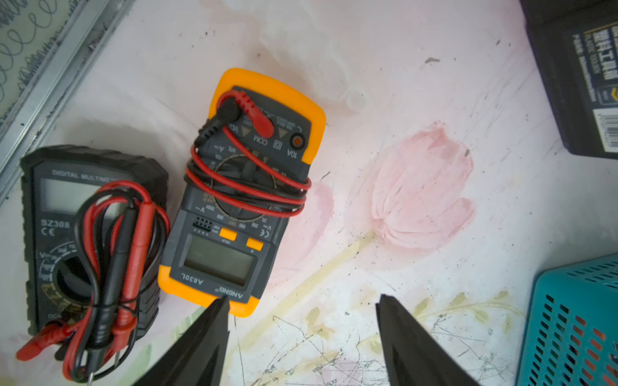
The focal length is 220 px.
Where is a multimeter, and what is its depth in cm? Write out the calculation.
Location: (217, 260)
Edge pixels: (204, 306), (279, 82)
Size in the image = sqrt((279 - 204)^2 + (306 - 82)^2) = 236 px
Actual size: about 14.1 cm
Depth = focal length * actual size / size in the image = 220 * 14.1 / 236 = 13.1 cm
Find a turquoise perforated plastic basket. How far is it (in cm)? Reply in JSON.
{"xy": [552, 363], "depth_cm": 23.1}
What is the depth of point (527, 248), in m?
0.235
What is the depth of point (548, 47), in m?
0.172
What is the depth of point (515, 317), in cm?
25.5
